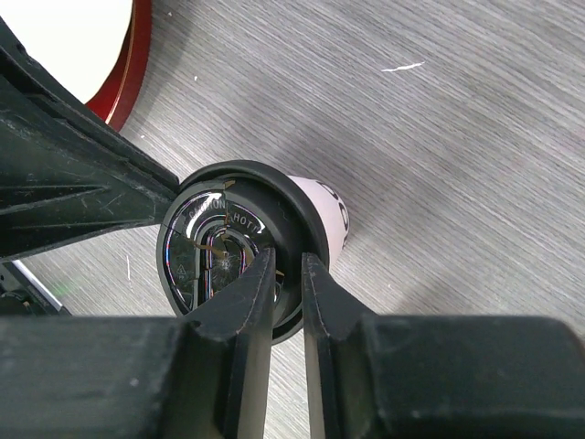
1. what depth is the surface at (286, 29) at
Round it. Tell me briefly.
The scene depth at the surface at (286, 29) is 25 cm.
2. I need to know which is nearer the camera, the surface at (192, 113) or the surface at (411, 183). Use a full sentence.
Out of the surface at (192, 113) and the surface at (411, 183), closest to the camera is the surface at (411, 183).
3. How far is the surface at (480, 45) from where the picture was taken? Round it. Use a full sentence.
From the viewpoint of this photo, the surface at (480, 45) is 21 cm away.
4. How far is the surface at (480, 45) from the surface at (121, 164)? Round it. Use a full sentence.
The segment joining the surface at (480, 45) and the surface at (121, 164) has a length of 21 cm.
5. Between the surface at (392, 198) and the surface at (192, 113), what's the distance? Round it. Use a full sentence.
As the crow flies, the surface at (392, 198) to the surface at (192, 113) is 17 cm.
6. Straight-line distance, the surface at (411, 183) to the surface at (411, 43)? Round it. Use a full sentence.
The actual distance between the surface at (411, 183) and the surface at (411, 43) is close to 9 cm.
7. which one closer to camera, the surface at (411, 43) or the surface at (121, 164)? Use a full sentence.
In the depth comparison of the surface at (411, 43) and the surface at (121, 164), the closer one is the surface at (121, 164).
